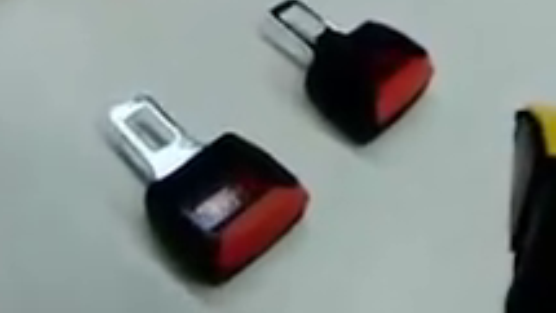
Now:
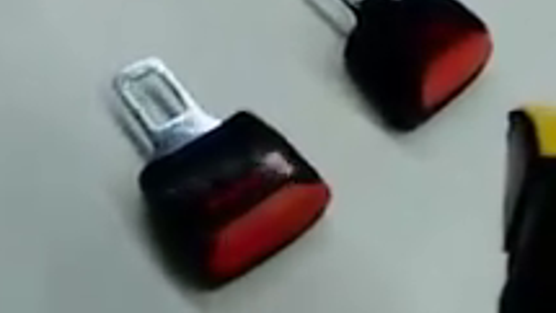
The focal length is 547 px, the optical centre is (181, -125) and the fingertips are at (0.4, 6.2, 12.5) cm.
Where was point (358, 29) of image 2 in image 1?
[315, 62]
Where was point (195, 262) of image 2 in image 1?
[199, 261]
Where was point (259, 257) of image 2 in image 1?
[254, 254]
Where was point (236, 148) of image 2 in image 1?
[226, 164]
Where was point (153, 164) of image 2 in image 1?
[154, 183]
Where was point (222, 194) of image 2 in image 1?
[219, 201]
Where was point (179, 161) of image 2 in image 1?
[178, 178]
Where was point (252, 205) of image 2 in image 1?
[246, 209]
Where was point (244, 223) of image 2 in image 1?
[241, 225]
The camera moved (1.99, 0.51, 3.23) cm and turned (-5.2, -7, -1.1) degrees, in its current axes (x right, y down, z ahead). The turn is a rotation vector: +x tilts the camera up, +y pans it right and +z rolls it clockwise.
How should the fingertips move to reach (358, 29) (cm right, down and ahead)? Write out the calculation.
In image 1: (315, 62)
Lens distortion: too large to triangulate
Estimated depth ≈ 20.2 cm
Right of the camera ≈ 7.0 cm
Down from the camera ≈ 6.1 cm
Offset = (right, down, depth) - fingertips = (7.0, 6.1, 20.2) - (0.4, 6.2, 12.5) = (6.6, -0.1, 7.7) cm
Between the fingers? no
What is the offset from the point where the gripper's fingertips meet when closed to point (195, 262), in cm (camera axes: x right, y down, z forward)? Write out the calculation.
In image 1: (199, 261)
Lens distortion: too large to triangulate
Estimated depth ≈ 13.7 cm
Right of the camera ≈ 0.4 cm
Down from the camera ≈ 11.9 cm
Offset = (right, down, depth) - fingertips = (0.4, 11.9, 13.7) - (0.4, 6.2, 12.5) = (0.0, 5.7, 1.2) cm
Between the fingers? no
